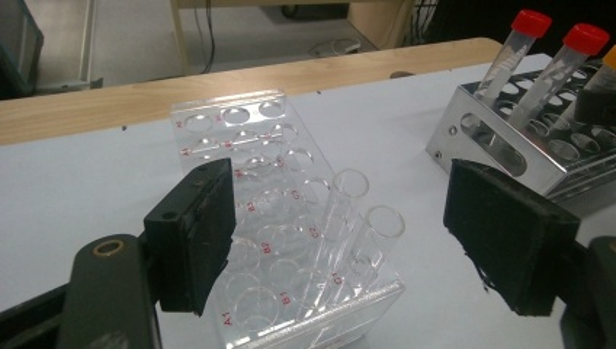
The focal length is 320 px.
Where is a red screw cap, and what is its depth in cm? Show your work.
Position in the image: (531, 23)
Endpoints: (516, 17), (547, 29)
Apparent size = √((547 - 516)² + (29 - 17)²) = 33 px
Physical size ≈ 2.1 cm
Depth = focal length · physical size / apparent size = 320 · 2.1 / 33 = 20.4 cm
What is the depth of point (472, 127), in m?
0.258
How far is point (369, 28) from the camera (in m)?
1.983
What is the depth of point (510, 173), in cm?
23.5
